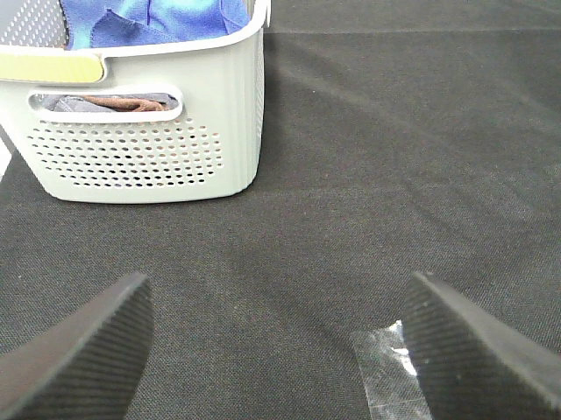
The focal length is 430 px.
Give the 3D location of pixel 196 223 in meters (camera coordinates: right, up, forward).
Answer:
(-0.085, -0.034, 0.447)

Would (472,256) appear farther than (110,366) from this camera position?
Yes

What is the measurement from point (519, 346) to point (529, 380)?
0.013m

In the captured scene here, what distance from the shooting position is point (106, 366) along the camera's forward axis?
91mm

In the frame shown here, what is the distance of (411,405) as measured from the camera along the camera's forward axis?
13.08 inches

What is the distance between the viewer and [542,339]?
0.366 metres

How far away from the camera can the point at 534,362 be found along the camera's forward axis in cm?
7.6

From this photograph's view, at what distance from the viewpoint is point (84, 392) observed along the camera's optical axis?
0.266ft

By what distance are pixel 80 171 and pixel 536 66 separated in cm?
62.4

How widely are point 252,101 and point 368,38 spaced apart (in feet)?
1.203

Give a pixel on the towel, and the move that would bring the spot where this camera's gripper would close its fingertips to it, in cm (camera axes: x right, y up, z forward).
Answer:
[167,19], offset (-14.3, 25.2, 43.9)

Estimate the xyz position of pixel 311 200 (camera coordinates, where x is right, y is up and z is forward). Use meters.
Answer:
(0.035, -0.011, 0.467)

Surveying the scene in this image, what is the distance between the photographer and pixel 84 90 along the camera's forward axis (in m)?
0.338

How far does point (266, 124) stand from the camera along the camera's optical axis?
548mm

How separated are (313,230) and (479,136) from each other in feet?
0.832

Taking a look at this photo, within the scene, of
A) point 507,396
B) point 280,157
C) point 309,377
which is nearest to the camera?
point 507,396

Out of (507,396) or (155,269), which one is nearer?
(507,396)

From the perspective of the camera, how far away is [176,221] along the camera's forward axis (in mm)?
448
